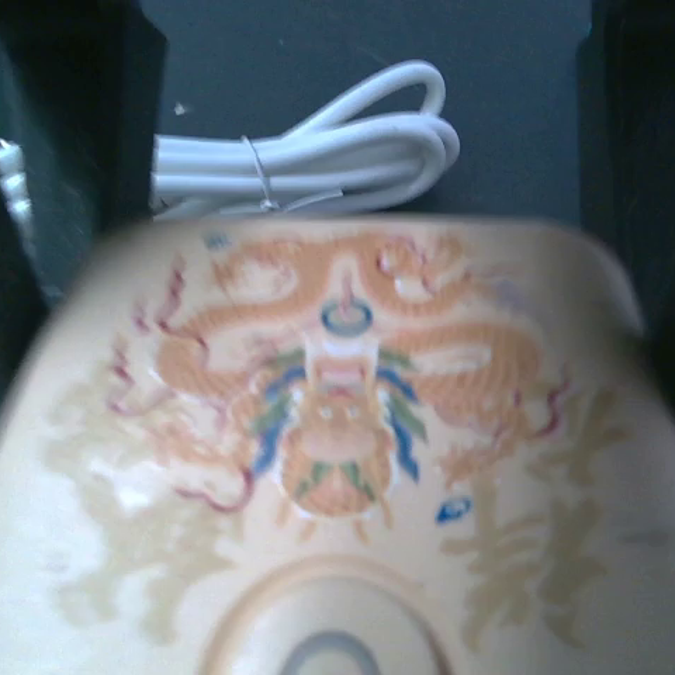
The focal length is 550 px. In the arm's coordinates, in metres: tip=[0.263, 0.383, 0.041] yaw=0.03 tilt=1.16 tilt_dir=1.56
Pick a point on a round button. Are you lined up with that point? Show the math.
Round button: pixel (326, 626)
Spot straight below the gripper: (388, 530)
Gap right in the picture ≈ -0.010 m
Gap up in the picture ≈ -0.029 m
Picture right, in the arm's axes = (cos(yaw), sin(yaw)) = (cos(0.03), sin(0.03)) = (1.000, 0.030)
Picture up, in the arm's axes = (-sin(yaw), cos(yaw)) = (-0.030, 1.000)
Move = gap right × picture right + gap up × picture up = -0.010 × (1.000, 0.030) + (-0.029) × (-0.030, 1.000) = (-0.009, -0.029) m
Goal = tip + move = (0.263, 0.383) + (-0.009, -0.029) = (0.254, 0.354) m
Distance to move = √((-0.009)² + (-0.029)²) = 0.030 m
Lined up (within 0.02 m)? 0.030 ≥ 0.02, so no
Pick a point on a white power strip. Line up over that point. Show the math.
White power strip: pixel (339, 162)
Spot straight below the gripper: (388, 530)
Gap right in the picture ≈ -0.015 m
Gap up in the picture ≈ 0.137 m
Picture right, in the arm's axes = (cos(yaw), sin(yaw)) = (cos(0.03), sin(0.03)) = (1.000, 0.030)
Picture up, in the arm's axes = (-sin(yaw), cos(yaw)) = (-0.030, 1.000)
Move = gap right × picture right + gap up × picture up = -0.015 × (1.000, 0.030) + 0.137 × (-0.030, 1.000) = (-0.019, 0.137) m
Goal = tip + move = (0.263, 0.383) + (-0.019, 0.137) = (0.244, 0.520) m
Distance to move = √((-0.019)² + 0.137²) = 0.138 m
Lined up already (within 0.02 m)? 0.138 ≥ 0.02, so no
